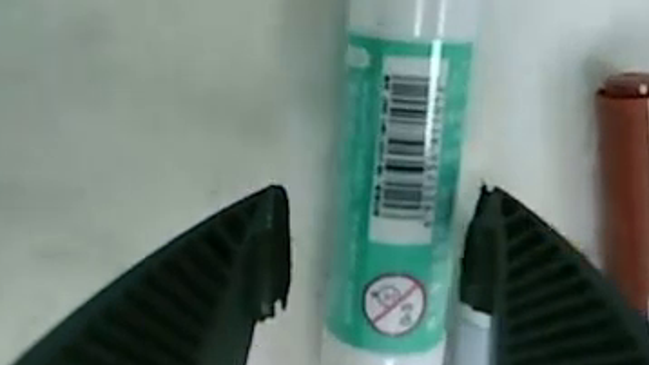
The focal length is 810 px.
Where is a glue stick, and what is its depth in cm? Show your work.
Pixel: (410, 66)
Opposite edges: (335, 205), (453, 218)
Span in the image = √((453 - 335)² + (218 - 205)²) = 119 px
Actual span ≈ 2.1 cm
Depth = focal length · actual span / span in the image = 810 · 2.1 / 119 = 14.3 cm
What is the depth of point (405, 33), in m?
0.13
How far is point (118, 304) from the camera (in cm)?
10.1
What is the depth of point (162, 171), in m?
0.15
